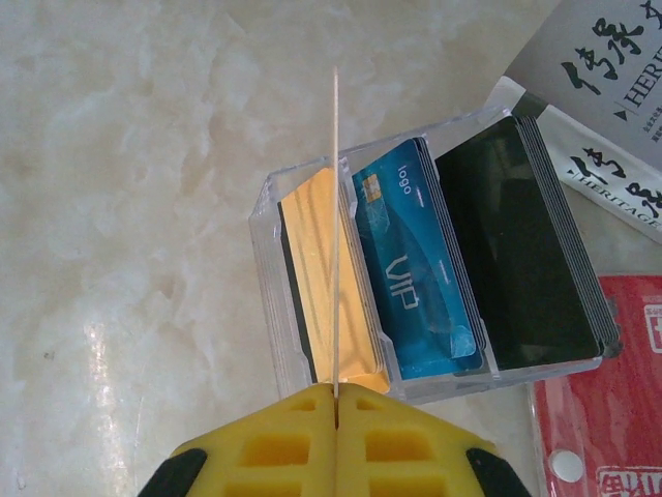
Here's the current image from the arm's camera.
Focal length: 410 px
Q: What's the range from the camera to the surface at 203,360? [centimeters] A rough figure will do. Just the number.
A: 20
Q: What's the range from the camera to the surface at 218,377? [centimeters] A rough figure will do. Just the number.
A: 20
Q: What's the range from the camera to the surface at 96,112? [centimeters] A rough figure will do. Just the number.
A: 24
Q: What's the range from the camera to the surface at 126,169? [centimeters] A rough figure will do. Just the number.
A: 23
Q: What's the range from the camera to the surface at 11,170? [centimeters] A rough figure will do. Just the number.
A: 23
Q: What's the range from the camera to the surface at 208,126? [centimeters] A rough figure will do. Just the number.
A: 23
